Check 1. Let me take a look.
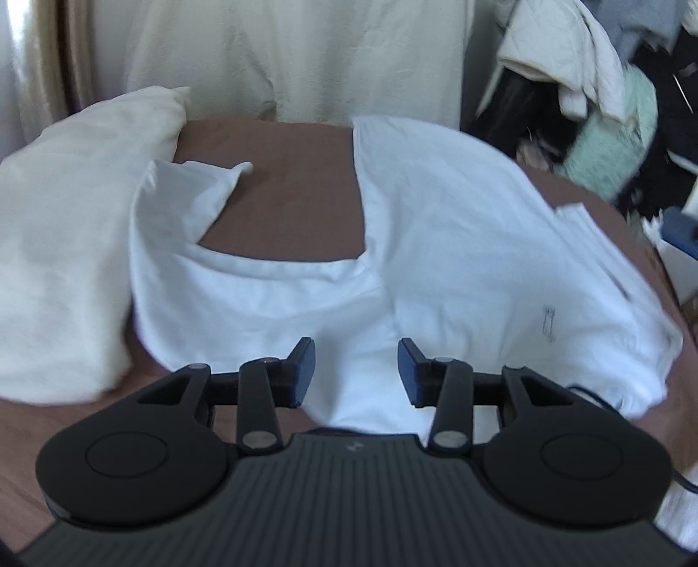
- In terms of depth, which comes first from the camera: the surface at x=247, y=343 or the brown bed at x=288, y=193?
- The surface at x=247, y=343
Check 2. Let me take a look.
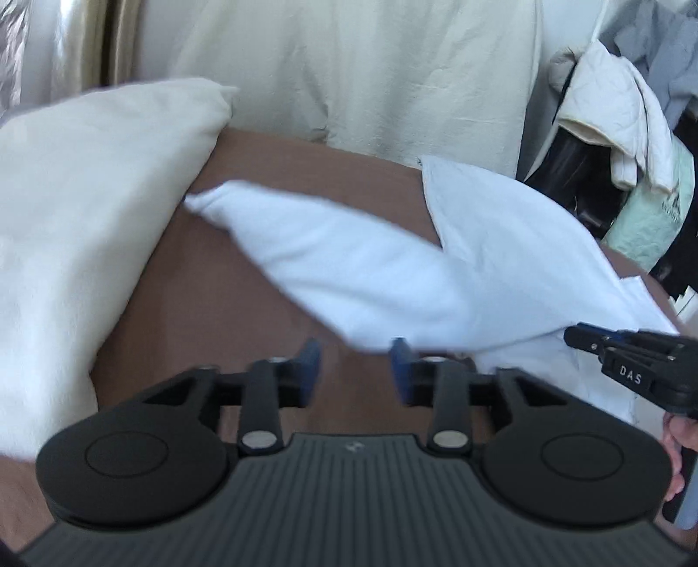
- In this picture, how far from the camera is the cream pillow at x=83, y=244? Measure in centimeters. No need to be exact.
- 14 cm
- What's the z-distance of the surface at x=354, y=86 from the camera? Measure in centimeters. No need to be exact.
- 52 cm
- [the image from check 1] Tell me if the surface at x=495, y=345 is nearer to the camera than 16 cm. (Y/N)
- N
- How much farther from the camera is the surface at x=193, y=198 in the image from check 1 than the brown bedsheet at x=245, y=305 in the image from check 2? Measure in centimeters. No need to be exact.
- 15 cm
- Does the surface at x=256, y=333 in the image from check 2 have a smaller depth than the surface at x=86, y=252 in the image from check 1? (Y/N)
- Y
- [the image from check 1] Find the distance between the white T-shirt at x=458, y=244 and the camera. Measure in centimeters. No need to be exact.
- 42 cm
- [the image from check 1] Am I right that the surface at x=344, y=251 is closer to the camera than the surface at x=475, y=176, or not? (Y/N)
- Y
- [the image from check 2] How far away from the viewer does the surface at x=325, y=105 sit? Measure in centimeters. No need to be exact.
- 56 cm
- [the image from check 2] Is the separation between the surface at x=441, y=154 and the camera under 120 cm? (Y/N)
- Y
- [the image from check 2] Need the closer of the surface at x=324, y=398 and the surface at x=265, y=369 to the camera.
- The surface at x=265, y=369
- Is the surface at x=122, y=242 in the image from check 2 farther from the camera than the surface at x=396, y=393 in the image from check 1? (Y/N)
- N
